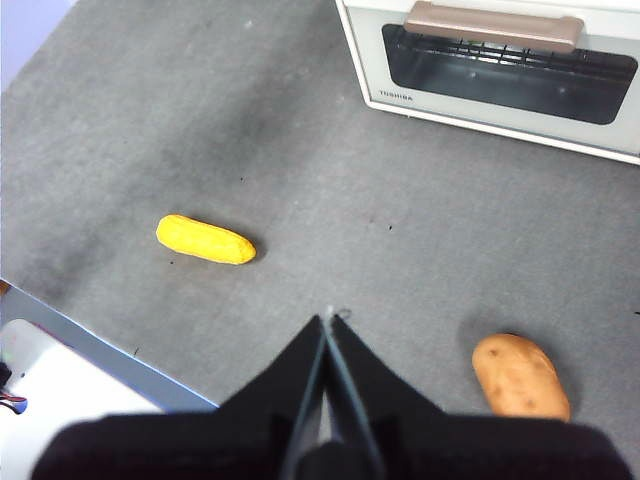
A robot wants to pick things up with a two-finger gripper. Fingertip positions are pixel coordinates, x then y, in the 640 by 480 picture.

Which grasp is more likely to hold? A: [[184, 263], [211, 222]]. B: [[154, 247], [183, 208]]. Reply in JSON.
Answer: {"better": "A", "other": "slips"}

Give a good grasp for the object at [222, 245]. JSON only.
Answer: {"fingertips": [[200, 268], [221, 225]]}

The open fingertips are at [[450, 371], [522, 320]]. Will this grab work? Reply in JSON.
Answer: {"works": false, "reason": "slips"}

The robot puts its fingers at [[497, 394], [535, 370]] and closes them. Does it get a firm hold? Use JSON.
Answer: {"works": false, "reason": "too_narrow"}

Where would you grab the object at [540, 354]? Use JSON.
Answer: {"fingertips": [[468, 388], [561, 363]]}

